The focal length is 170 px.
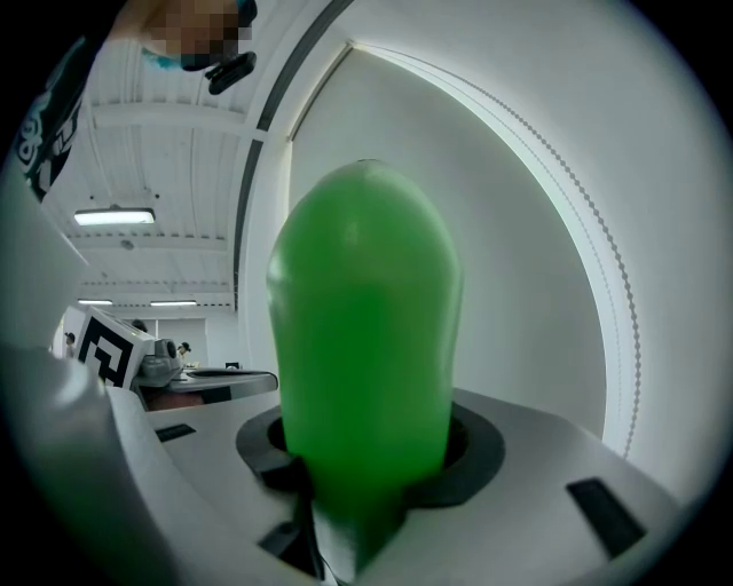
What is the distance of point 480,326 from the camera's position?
15.3 cm

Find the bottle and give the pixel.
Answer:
(364, 342)

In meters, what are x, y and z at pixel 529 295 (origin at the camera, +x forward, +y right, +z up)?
(0.118, 0.139, -0.003)

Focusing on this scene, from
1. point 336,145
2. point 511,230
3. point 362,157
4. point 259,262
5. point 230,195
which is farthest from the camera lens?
point 230,195

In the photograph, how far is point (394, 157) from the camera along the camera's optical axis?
226 mm

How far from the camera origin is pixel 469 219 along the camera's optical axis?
157 millimetres

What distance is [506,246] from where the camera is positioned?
0.430 ft

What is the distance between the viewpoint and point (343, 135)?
0.338 meters

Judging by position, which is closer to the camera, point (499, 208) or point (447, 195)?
point (499, 208)

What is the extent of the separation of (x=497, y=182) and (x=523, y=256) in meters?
0.077

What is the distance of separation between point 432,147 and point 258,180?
81.2 cm

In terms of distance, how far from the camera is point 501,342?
0.448ft

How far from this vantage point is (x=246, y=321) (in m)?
0.516

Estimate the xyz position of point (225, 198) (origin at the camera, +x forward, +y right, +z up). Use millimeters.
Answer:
(1656, -1814, 1189)

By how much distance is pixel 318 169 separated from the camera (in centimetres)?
44.0

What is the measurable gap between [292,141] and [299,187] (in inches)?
20.75

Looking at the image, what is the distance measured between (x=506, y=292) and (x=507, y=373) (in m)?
0.078

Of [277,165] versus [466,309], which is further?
[277,165]
